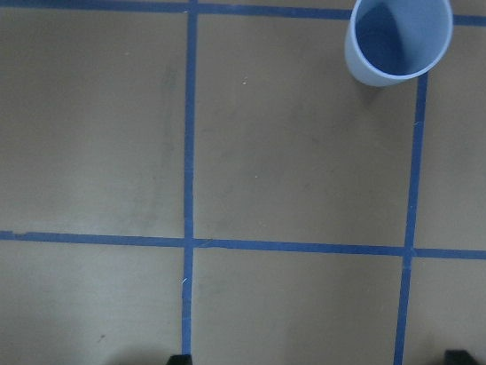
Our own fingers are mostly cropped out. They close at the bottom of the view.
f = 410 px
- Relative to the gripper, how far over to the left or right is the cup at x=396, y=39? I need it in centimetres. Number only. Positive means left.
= -9.5
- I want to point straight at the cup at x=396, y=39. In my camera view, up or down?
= up
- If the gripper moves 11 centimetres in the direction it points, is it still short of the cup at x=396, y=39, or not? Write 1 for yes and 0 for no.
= 1
